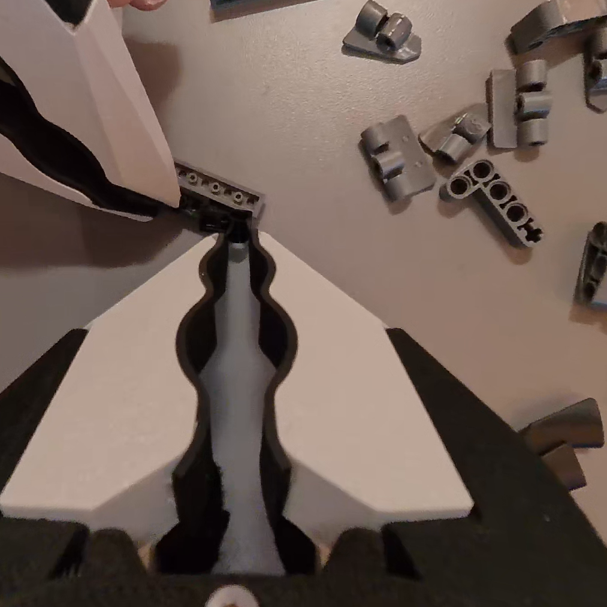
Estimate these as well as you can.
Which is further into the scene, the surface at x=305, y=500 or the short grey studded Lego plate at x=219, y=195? The short grey studded Lego plate at x=219, y=195
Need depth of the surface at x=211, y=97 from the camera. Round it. About 16 centimetres
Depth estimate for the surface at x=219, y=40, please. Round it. About 15 centimetres
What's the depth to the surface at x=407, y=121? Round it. About 15 centimetres
